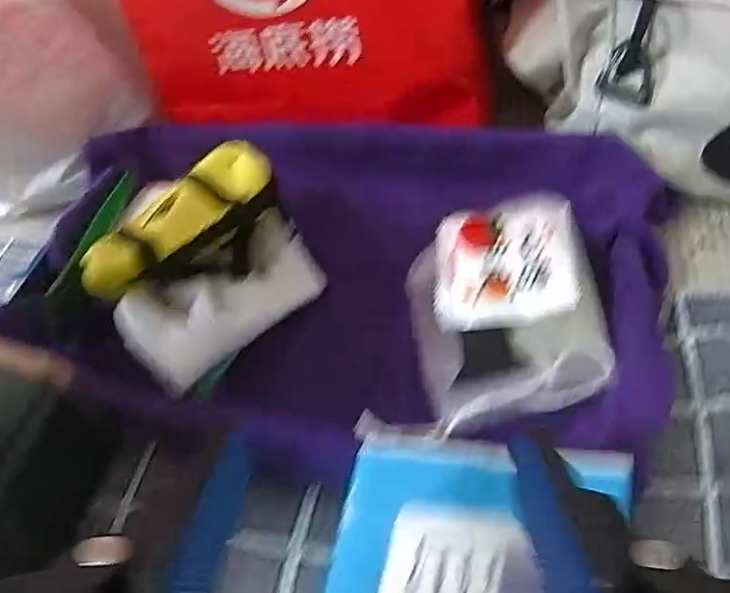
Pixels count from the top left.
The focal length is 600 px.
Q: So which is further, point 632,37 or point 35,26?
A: point 35,26
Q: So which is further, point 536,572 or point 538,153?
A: point 538,153
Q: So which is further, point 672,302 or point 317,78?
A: point 317,78
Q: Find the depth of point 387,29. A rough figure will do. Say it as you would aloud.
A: three hundred thirteen millimetres
